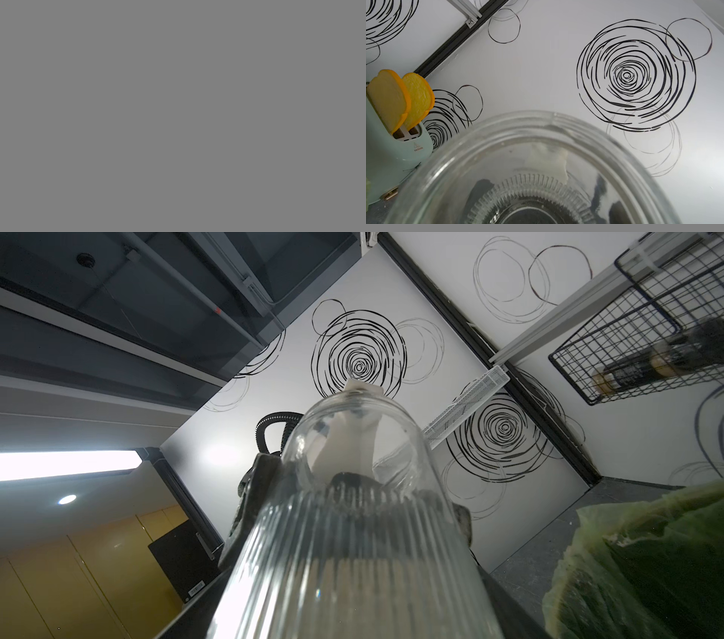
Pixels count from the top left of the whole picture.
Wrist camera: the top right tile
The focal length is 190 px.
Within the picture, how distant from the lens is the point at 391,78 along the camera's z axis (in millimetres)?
363

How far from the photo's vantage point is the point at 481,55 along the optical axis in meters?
0.653

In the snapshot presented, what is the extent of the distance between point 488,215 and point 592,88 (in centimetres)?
48.9

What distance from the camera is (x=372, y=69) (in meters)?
0.529

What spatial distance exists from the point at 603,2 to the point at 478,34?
0.432 meters

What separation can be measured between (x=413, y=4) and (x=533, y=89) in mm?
400

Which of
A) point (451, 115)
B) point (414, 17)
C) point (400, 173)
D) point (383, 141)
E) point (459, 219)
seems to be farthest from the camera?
point (451, 115)

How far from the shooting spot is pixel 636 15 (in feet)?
1.940

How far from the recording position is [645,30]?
1.930ft

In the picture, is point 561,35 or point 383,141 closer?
point 383,141

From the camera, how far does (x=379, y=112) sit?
1.243ft

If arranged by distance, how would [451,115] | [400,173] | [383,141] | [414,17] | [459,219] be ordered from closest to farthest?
[459,219], [383,141], [400,173], [414,17], [451,115]

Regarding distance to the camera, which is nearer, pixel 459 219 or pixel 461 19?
pixel 459 219

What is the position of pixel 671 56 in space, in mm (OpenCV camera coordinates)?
(367, -155, 581)

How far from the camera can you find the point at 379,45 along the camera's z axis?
484 mm

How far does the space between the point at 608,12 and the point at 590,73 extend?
190 mm

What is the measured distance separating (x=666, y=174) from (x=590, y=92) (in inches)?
11.72

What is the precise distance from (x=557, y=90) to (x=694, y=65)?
0.392 m

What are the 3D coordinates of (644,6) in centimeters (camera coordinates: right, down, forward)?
(30.1, -30.2, 58.8)

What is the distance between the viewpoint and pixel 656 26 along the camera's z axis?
585 mm

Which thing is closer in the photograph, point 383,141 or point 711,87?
point 383,141

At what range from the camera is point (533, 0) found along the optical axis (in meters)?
0.629

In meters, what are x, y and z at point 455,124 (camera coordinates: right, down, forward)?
(-0.322, 0.041, 0.668)
